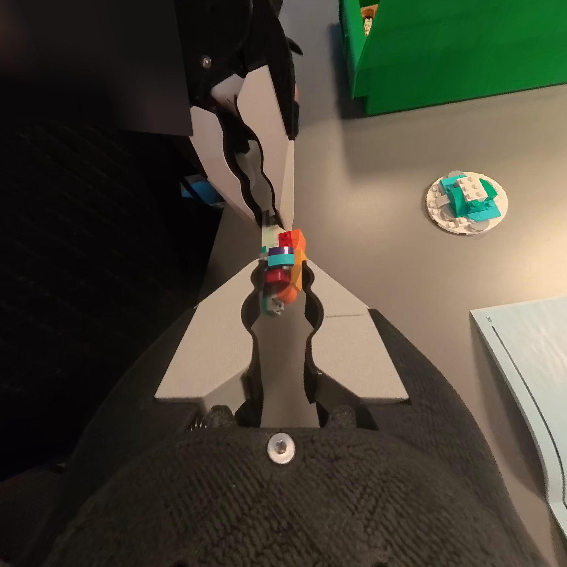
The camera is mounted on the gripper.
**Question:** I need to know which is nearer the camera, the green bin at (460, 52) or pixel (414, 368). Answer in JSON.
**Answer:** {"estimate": "pixel (414, 368)"}

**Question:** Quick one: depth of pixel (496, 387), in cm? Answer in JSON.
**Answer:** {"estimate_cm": 17.3}

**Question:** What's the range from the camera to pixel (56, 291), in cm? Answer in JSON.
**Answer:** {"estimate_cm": 13.7}

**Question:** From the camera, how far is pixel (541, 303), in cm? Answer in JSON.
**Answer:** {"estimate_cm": 18.3}

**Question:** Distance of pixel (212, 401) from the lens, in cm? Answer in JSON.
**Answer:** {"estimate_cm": 6.4}

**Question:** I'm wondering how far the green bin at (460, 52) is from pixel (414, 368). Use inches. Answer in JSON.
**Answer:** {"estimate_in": 11.2}

